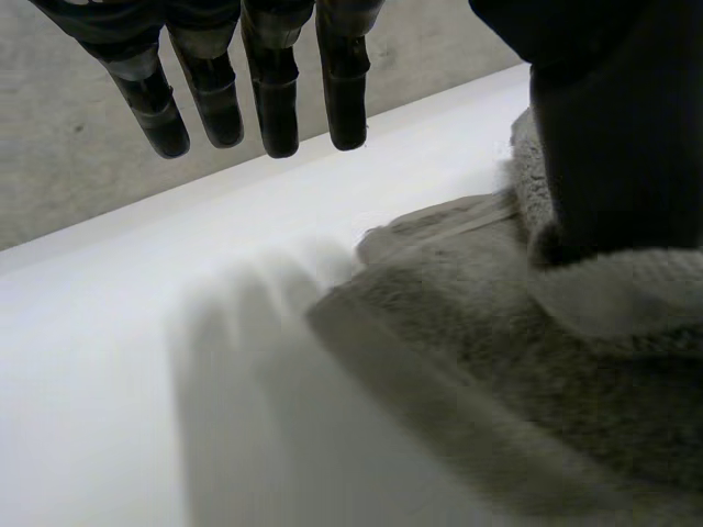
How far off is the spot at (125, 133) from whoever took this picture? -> Approx. 20.5in
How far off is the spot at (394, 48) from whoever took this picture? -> Approx. 24.8in
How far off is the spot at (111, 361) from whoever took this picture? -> Approx. 10.5in
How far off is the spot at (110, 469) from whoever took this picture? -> Approx. 8.1in
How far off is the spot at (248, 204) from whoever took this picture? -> Approx. 17.0in
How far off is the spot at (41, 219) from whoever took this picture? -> Approx. 20.1in
